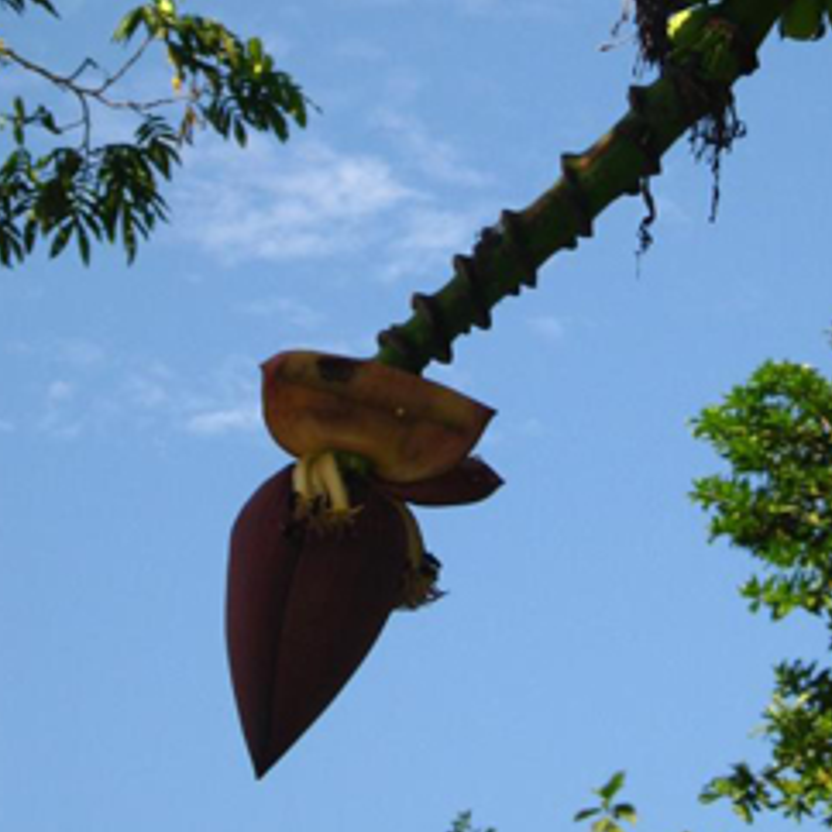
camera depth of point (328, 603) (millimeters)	1484
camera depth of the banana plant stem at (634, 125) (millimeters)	1573
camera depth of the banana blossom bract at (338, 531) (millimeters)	1488
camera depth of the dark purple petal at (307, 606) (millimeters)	1480
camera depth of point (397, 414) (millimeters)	1465
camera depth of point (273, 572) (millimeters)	1485
